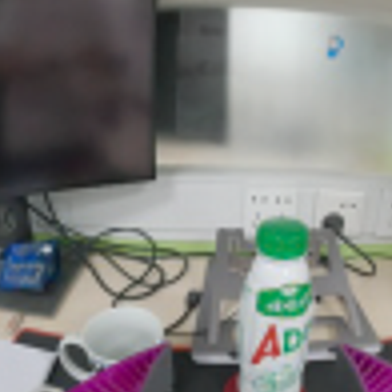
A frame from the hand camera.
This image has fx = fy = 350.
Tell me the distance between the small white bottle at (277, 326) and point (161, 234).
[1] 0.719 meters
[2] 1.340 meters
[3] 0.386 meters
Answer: [3]
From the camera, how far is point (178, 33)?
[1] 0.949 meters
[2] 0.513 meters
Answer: [2]
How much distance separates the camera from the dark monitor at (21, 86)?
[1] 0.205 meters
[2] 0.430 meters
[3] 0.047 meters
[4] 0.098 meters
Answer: [2]
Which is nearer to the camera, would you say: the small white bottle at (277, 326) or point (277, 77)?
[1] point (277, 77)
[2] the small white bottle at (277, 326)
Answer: [2]
